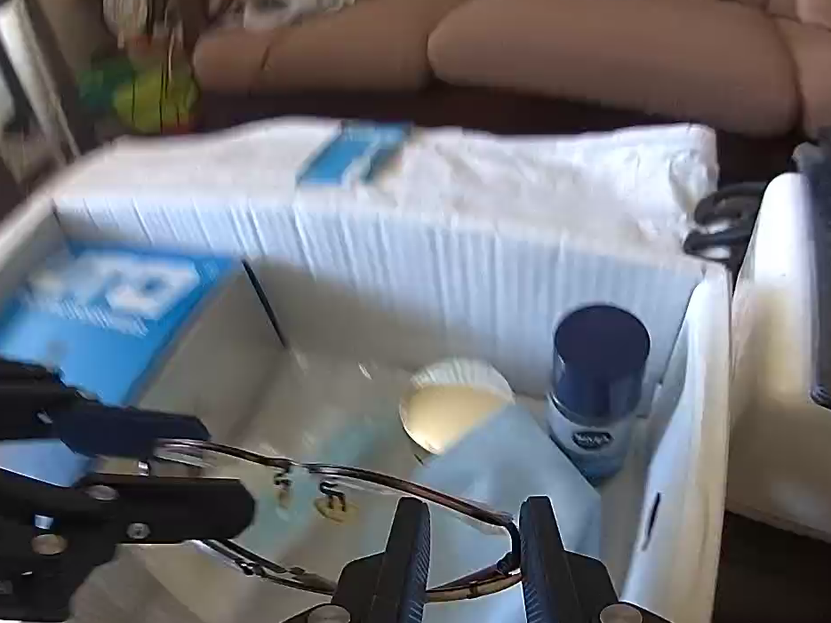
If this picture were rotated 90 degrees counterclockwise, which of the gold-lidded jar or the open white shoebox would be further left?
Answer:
the open white shoebox
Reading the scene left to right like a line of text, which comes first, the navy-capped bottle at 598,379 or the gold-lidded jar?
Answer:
the gold-lidded jar
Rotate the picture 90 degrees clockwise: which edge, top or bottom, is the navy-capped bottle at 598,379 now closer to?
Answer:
bottom
